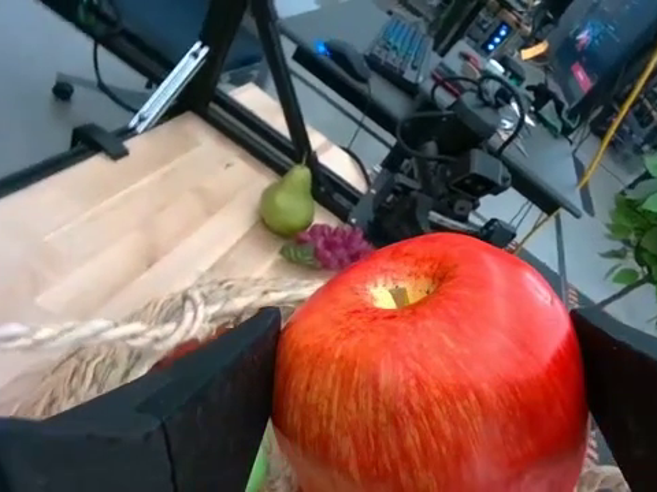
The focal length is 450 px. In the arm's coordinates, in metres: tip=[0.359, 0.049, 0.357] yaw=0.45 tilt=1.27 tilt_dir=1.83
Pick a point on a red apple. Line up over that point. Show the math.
Red apple: at (430, 384)
Going straight down, the gripper lands at: (431, 324)
Offset right in the image ≈ -0.012 m
Offset up in the image ≈ -0.027 m
Image right, in the arm's axes = (cos(yaw), sin(yaw)) = (cos(0.45), sin(0.45)) = (0.900, 0.435)
Image up, in the arm's axes = (-sin(yaw), cos(yaw)) = (-0.435, 0.900)
Move = offset right × image right + offset up × image up = -0.012 × (0.900, 0.435) + (-0.027) × (-0.435, 0.900) = (0.001, -0.030) m
Goal = tip + move = (0.359, 0.049) + (0.001, -0.030) = (0.360, 0.019) m
Length of the move = √(0.001² + (-0.030)²) = 0.030 m
Already lined up (within 0.02 m)? 0.030 ≥ 0.02, so no
